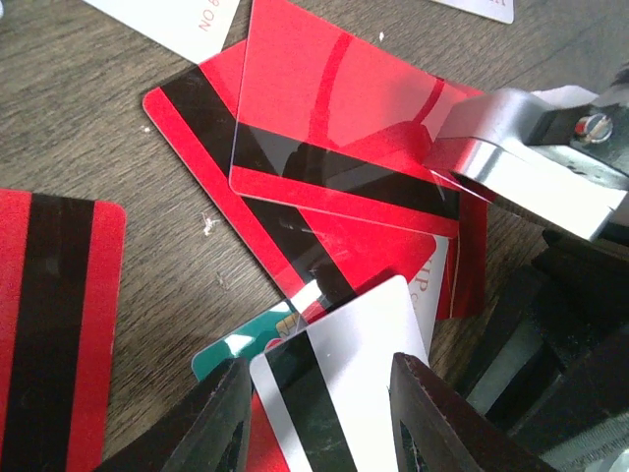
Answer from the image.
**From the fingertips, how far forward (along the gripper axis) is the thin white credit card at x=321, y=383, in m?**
0.010 metres

